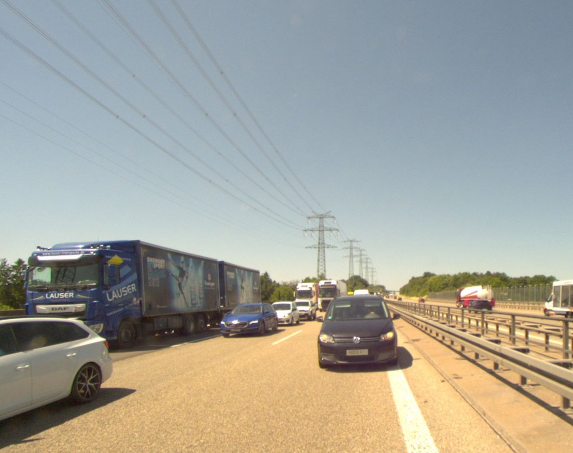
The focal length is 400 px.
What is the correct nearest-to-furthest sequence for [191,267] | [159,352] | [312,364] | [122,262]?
[312,364], [159,352], [122,262], [191,267]

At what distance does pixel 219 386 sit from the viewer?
789 cm

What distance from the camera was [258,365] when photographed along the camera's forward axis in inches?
398

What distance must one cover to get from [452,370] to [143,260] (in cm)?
1249

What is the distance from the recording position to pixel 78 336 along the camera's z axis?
7.14 m

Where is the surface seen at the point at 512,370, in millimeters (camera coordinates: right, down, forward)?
(3132, 1953, 4832)

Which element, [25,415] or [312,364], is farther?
[312,364]

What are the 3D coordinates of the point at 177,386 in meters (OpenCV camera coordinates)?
(-2.16, 3.24, 8.23)

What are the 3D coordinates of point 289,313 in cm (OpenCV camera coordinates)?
(26, 513, 2362)

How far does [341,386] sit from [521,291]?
61.6 m

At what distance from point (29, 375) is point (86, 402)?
128cm

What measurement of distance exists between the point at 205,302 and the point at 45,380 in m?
15.6

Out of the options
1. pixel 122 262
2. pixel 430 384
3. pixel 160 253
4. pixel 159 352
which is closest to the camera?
pixel 430 384

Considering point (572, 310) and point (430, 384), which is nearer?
point (430, 384)

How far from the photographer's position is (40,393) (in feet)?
19.2

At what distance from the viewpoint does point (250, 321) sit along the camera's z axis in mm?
17271

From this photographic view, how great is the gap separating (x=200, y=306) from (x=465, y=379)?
52.6 ft

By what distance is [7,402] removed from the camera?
5315 mm

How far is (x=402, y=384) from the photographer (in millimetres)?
6911

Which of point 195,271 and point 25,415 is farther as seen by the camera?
point 195,271

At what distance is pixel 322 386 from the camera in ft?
23.7

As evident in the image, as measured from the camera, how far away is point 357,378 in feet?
25.2

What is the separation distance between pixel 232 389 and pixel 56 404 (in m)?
2.68
